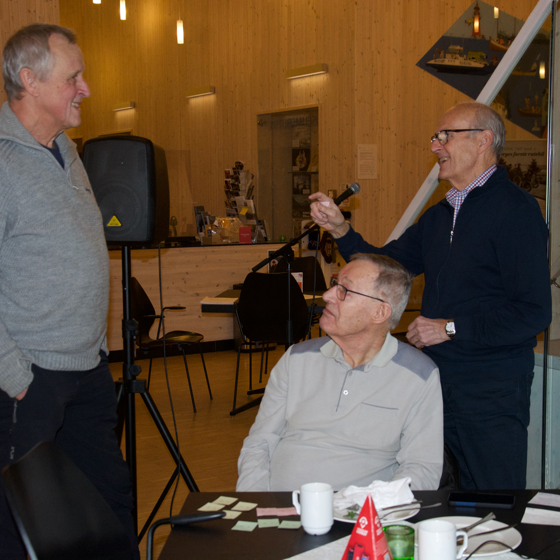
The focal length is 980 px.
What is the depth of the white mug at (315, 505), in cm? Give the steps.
Edges: (313, 482), (313, 534)
Physical size ≈ 10.7 cm
Size in the image = 534 - 482 = 52 px
Depth = focal length · physical size / size in the image = 980 · 10.7 / 52 = 201.7 cm
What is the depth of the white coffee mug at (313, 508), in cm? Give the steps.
Edges: (315, 482), (315, 535)
Physical size ≈ 10.7 cm
Size in the image = 535 - 482 = 53 px
Depth = focal length · physical size / size in the image = 980 · 10.7 / 53 = 197.8 cm
